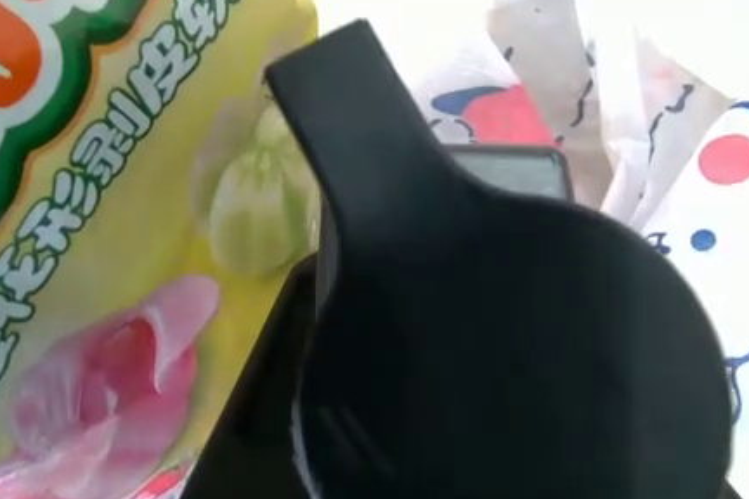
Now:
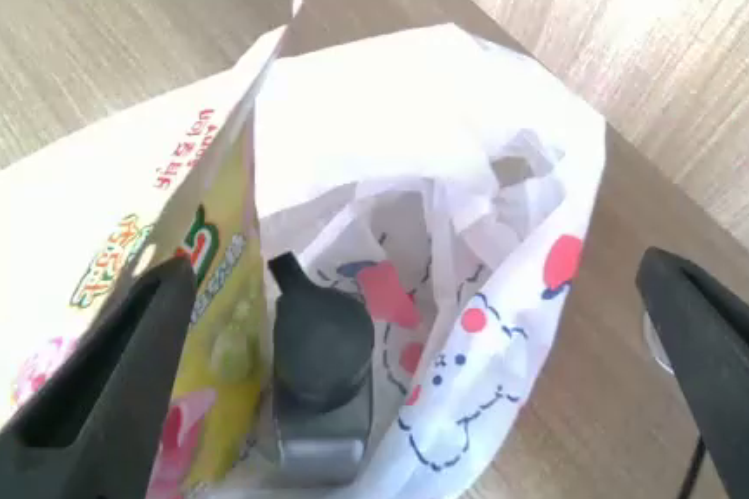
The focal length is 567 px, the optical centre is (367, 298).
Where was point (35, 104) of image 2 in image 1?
out of view
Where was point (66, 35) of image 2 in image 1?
out of view
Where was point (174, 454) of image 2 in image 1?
[145, 399]
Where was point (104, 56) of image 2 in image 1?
out of view
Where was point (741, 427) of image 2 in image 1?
on the gripper
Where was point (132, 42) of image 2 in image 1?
out of view
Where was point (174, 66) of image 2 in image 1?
out of view
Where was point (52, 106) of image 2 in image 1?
out of view
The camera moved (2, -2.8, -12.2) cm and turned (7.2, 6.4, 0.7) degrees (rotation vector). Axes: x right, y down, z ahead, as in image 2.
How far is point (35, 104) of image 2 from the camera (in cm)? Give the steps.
Same point in image 1: out of view, so can't triangulate
Depth by eye ≈ 35.3 cm
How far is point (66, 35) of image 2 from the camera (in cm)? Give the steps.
Same point in image 1: out of view, so can't triangulate
Depth by eye ≈ 38.1 cm
